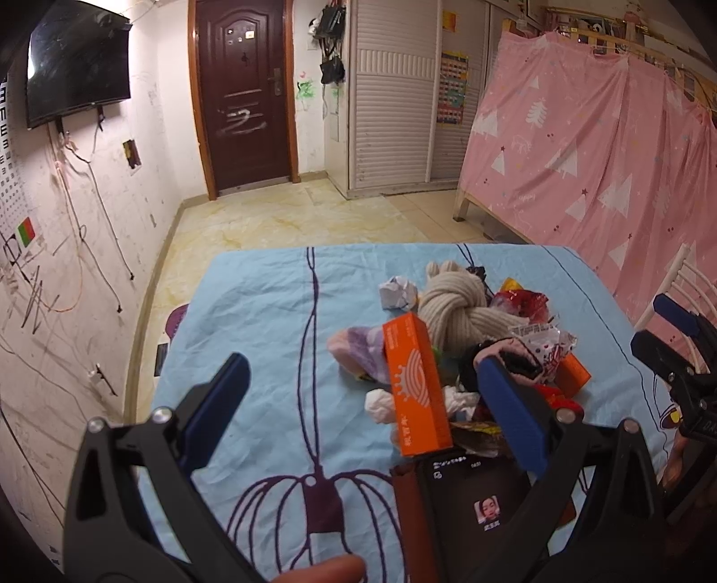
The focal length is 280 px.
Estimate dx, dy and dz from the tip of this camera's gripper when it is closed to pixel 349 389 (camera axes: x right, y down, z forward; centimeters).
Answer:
(-1.1, 5.0, 8.0)

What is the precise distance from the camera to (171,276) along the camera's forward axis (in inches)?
57.15

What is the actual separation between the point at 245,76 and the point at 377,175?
1.498m

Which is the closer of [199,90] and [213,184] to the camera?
[199,90]

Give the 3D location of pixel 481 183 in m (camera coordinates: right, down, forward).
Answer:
(0.800, -0.674, 1.655)

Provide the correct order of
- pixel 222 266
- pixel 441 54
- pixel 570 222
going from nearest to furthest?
pixel 222 266, pixel 570 222, pixel 441 54

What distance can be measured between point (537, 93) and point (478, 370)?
1789 mm

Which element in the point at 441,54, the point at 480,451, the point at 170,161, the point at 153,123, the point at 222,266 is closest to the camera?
the point at 480,451

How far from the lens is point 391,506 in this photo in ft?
0.456

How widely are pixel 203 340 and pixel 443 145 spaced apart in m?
2.532

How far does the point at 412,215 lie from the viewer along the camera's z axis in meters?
2.043

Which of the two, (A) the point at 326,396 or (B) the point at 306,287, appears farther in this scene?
(B) the point at 306,287

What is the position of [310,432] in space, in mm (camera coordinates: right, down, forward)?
(-38, 109, 179)

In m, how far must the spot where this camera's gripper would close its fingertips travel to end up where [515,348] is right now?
0.089

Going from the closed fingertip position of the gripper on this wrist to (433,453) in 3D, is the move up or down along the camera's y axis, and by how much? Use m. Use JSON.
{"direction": "down", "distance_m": 0.076}

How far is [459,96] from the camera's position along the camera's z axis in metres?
1.938

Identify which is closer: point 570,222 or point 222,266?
point 222,266

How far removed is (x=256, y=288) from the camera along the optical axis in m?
0.292

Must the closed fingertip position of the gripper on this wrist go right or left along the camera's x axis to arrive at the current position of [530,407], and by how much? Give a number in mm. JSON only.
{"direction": "right", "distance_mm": 53}

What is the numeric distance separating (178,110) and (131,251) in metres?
1.429

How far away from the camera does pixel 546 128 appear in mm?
1119

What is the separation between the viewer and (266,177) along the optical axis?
95.02 inches

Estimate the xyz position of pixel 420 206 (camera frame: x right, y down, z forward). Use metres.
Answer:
(0.468, -0.634, 2.176)

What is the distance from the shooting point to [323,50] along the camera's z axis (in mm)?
1641

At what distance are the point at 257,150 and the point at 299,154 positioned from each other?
409 mm

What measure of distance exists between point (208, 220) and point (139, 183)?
76.4 cm

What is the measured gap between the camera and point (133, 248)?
1.129 meters
